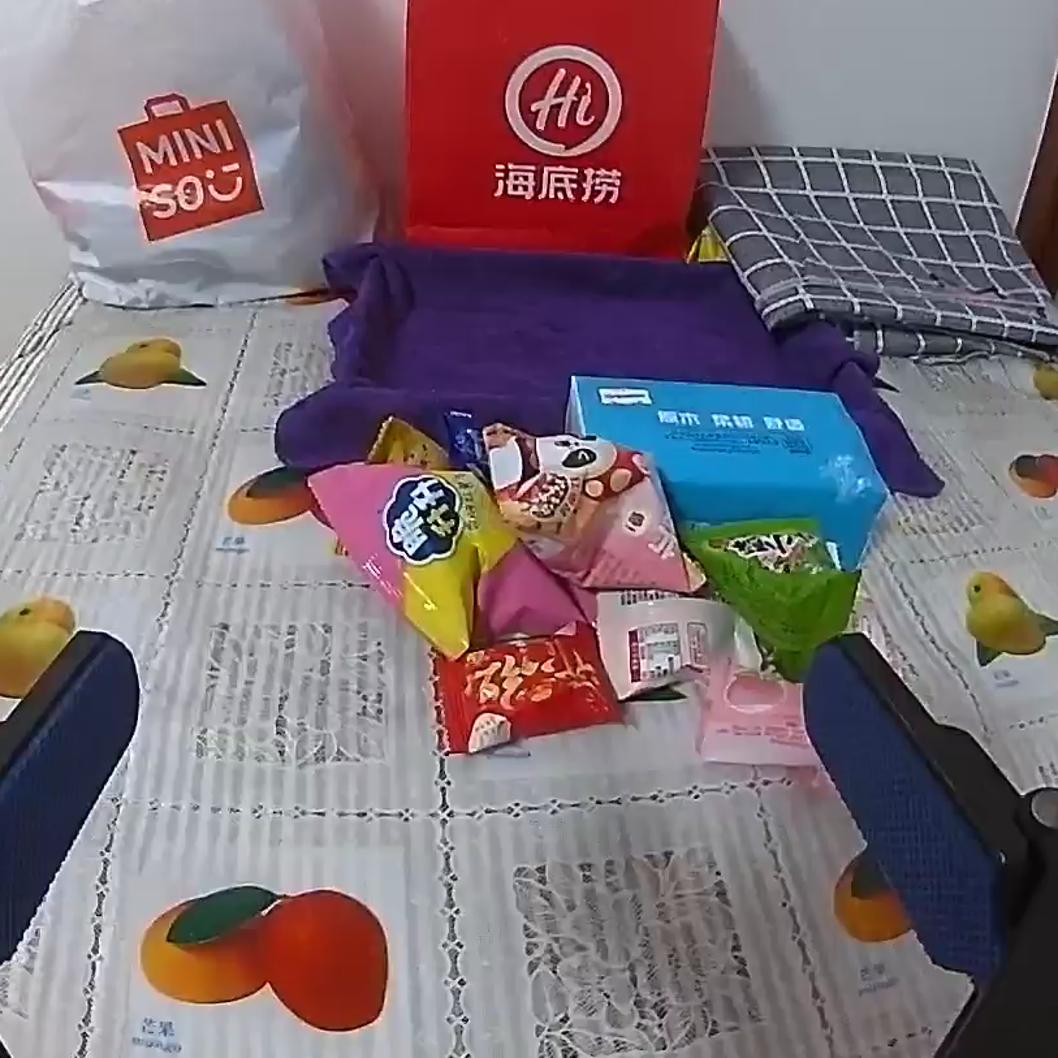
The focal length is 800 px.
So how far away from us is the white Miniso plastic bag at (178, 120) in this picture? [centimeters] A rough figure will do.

49 cm

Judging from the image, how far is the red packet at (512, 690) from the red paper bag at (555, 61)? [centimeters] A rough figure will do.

43 cm

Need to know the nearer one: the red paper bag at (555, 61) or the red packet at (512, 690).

the red packet

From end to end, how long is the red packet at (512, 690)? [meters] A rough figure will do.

0.07 m

